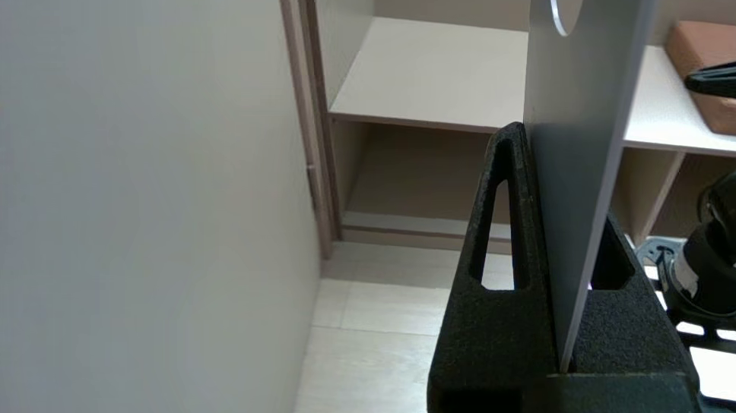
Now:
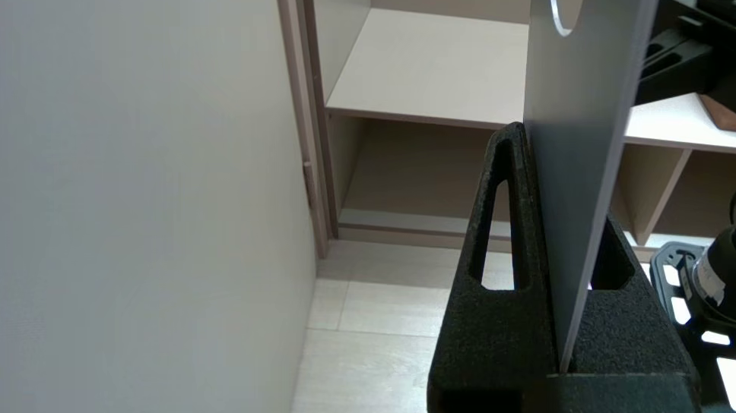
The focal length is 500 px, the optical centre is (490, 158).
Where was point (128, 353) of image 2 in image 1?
[138, 336]
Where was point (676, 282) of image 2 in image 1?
[655, 275]
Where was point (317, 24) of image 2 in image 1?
[320, 33]
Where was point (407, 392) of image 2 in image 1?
[407, 388]
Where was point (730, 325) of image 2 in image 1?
[704, 316]
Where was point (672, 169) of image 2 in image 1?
[667, 171]
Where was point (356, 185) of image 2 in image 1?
[360, 188]
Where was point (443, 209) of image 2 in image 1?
[445, 212]
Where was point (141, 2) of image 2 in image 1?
[153, 13]
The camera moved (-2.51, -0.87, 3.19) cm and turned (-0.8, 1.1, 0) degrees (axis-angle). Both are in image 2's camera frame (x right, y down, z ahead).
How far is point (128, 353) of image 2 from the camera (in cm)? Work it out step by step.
Match in image 1: (138, 336)
Lens distortion: too large to triangulate
Depth by eye ≈ 42.3 cm
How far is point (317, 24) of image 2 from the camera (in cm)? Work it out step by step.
Match in image 1: (320, 33)
Lens distortion: small
Without the rotation = (320, 33) rotated by (0.8, -1.1, 0) degrees = (309, 25)
Parallax in x = 309 - 317 = -8 px, too small to triangulate
Depth by eye ≈ 85.0 cm
